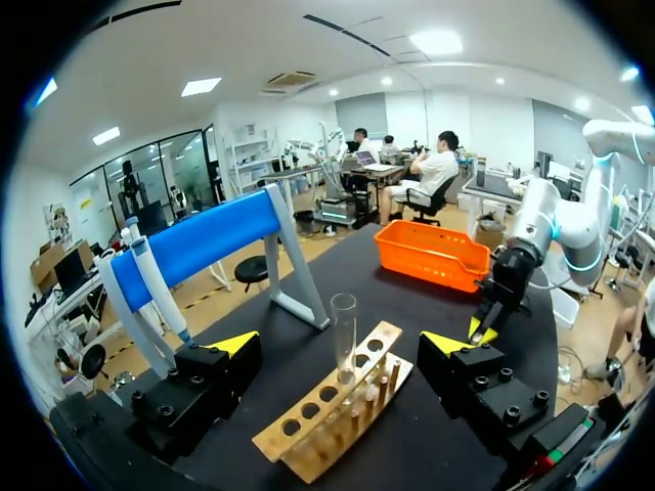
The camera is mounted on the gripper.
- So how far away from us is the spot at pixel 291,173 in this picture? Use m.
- It's roughly 2.997 m from the lens.
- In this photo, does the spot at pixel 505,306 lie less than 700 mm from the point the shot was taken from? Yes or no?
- Yes
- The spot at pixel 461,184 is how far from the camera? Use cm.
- The camera is 324.8 cm from the spot at pixel 461,184.
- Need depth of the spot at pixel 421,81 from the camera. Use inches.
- The camera is 126.7 in from the spot at pixel 421,81.
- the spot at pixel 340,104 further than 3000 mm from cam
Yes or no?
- Yes
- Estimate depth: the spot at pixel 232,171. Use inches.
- The spot at pixel 232,171 sits about 158.0 in away.
